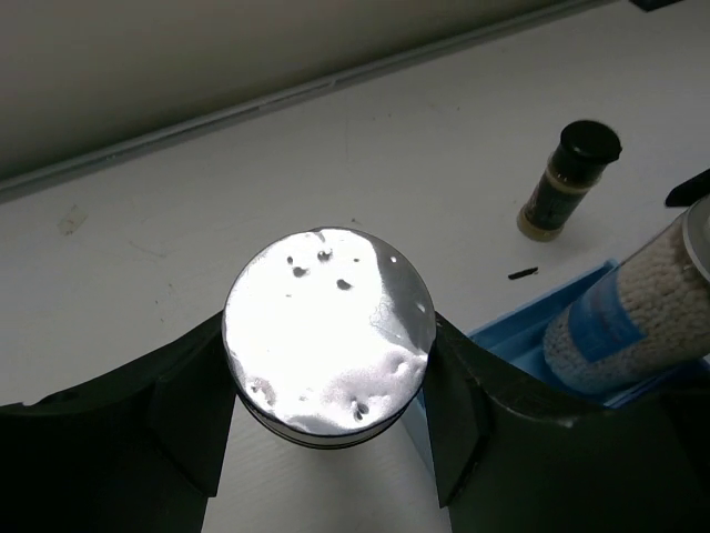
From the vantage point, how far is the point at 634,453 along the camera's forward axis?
4.2 cm

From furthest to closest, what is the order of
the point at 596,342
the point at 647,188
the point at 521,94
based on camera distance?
1. the point at 521,94
2. the point at 647,188
3. the point at 596,342

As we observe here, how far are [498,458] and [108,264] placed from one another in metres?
0.392

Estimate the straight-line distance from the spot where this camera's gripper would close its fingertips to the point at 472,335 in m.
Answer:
0.189

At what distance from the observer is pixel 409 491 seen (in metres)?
0.292

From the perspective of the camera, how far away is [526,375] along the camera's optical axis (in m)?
0.088

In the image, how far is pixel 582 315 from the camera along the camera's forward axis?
0.259 metres

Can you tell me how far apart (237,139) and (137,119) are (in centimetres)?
12.3

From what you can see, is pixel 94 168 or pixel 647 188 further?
pixel 94 168

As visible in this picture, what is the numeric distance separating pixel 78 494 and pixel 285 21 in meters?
0.499

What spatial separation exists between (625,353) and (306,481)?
0.702 ft

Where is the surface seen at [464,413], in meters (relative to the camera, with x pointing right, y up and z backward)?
(0.024, -0.029, -0.090)

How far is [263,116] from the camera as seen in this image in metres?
0.471

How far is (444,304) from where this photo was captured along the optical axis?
0.358 metres

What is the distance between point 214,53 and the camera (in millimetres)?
457

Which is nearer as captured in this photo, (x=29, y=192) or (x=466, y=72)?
(x=29, y=192)

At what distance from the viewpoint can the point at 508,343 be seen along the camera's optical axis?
338 mm

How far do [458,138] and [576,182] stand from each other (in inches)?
6.16

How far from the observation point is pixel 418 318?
0.117 m

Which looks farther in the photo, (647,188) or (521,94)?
(521,94)

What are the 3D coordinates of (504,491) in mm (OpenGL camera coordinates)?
(25, -35, -69)

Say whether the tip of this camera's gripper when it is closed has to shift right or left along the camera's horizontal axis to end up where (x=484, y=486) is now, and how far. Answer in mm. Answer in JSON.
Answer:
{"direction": "right", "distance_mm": 30}

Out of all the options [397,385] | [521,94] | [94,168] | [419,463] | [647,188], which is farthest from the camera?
[521,94]

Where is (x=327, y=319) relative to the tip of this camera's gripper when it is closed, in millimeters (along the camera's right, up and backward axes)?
(0, 4, 35)

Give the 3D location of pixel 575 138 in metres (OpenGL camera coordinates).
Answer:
(0.161, 0.093, -0.304)

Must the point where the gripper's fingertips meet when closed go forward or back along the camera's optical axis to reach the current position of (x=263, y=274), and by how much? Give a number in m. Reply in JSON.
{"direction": "back", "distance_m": 0.030}

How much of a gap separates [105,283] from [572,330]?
365 millimetres
